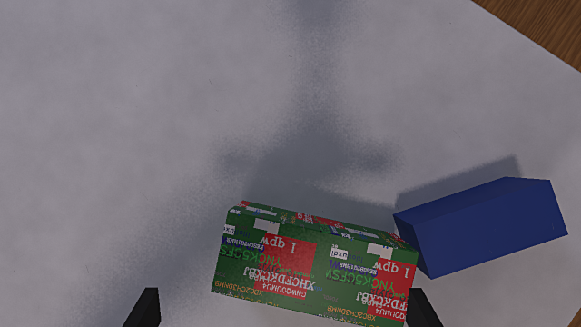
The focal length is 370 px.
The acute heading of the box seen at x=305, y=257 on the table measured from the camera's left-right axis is 12°.
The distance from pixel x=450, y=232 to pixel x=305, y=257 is 11 cm.
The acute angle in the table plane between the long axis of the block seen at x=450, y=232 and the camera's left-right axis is 19°.
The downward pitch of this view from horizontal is 89°.
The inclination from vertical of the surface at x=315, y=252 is 90°.
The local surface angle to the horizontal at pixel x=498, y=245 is 0°.
